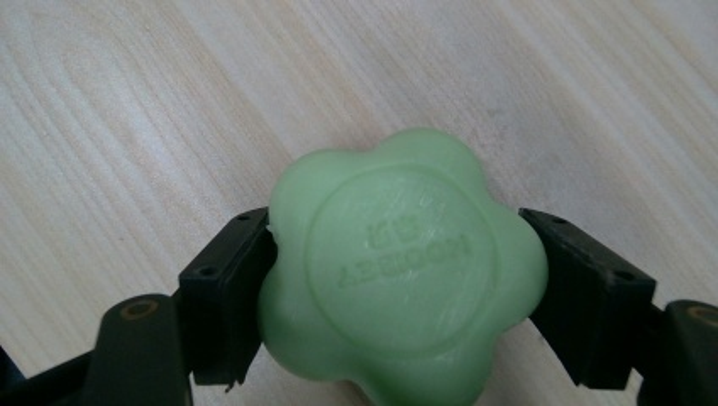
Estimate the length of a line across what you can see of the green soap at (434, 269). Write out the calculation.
Real span ≈ 5.5 cm
Edges: (280, 252), (546, 282)
Span in the image = √((546 − 280)² + (282 − 252)²) = 268 px
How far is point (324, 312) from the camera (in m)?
0.069
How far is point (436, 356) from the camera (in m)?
0.067
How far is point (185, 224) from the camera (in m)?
0.114
